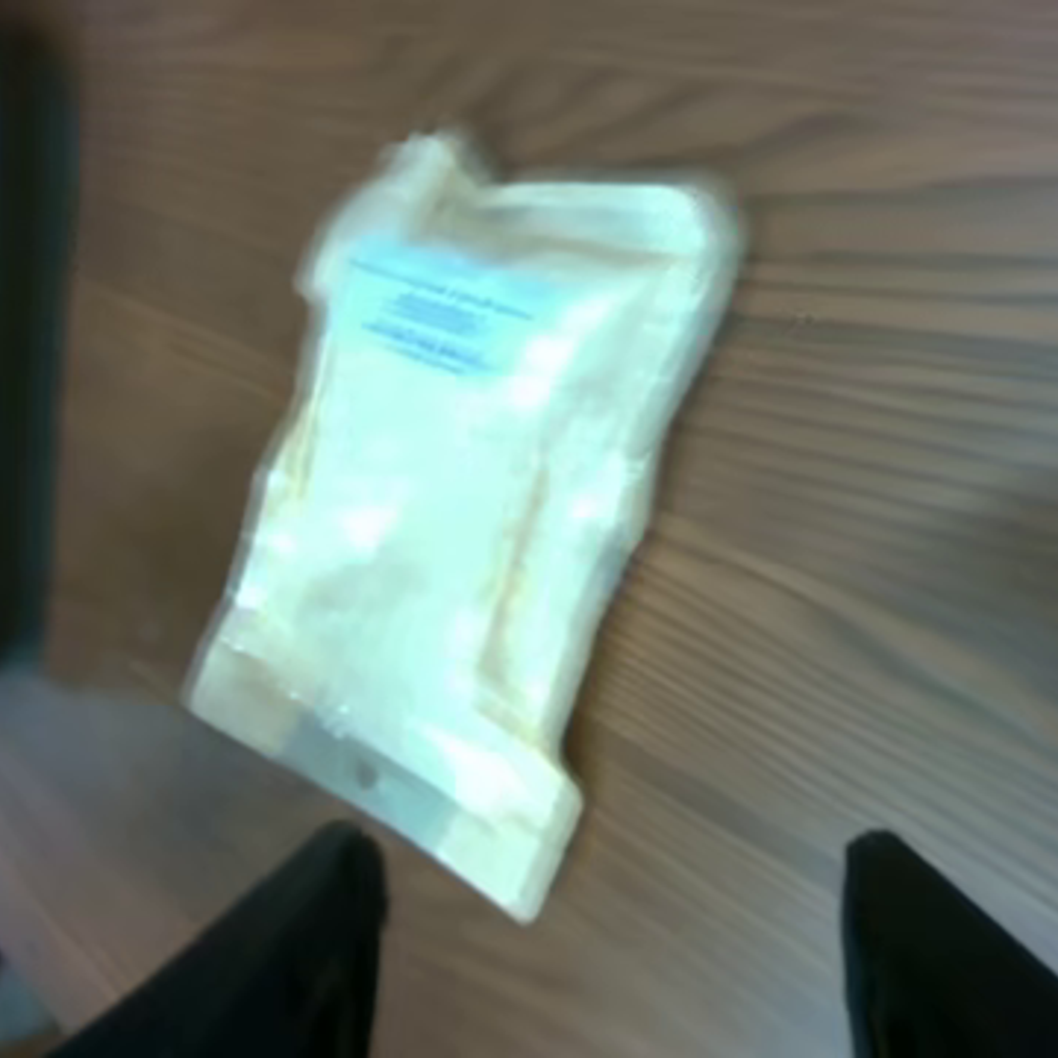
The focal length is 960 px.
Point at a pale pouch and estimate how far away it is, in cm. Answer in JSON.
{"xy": [515, 298], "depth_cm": 26.2}
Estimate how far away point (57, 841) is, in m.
0.520
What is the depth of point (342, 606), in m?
0.323
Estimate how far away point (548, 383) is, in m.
0.263
